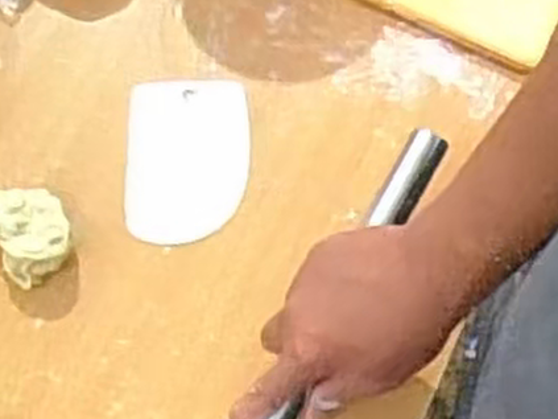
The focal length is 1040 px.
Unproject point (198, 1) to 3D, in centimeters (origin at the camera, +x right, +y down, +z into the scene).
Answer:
(-5.6, -14.5, 73.6)

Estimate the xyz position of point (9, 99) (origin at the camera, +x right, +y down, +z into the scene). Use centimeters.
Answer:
(-18.5, -7.5, 71.8)

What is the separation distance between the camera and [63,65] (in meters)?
0.725

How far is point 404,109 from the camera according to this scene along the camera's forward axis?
2.354 ft

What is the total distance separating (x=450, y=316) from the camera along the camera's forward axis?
1.795ft

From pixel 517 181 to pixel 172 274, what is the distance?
0.866 ft

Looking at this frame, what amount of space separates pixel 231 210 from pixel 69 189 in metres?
0.111

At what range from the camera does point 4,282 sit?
2.195ft

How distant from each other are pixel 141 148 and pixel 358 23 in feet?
0.574

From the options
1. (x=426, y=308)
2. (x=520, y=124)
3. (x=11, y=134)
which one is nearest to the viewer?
(x=520, y=124)

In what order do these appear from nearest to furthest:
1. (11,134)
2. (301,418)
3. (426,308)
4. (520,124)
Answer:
1. (520,124)
2. (426,308)
3. (301,418)
4. (11,134)

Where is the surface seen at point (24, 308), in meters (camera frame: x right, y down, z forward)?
(-0.164, 0.064, 0.664)

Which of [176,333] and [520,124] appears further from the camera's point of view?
[176,333]

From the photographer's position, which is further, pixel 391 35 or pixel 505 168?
pixel 391 35

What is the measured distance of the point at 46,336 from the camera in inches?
26.05

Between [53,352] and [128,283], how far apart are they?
6.5 cm

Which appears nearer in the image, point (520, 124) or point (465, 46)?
point (520, 124)

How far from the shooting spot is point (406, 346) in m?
0.560

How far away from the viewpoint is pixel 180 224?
690 mm

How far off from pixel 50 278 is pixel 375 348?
23.2 centimetres

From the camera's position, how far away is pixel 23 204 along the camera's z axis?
0.656m

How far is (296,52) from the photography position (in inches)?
28.69

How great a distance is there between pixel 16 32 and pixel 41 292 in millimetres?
190
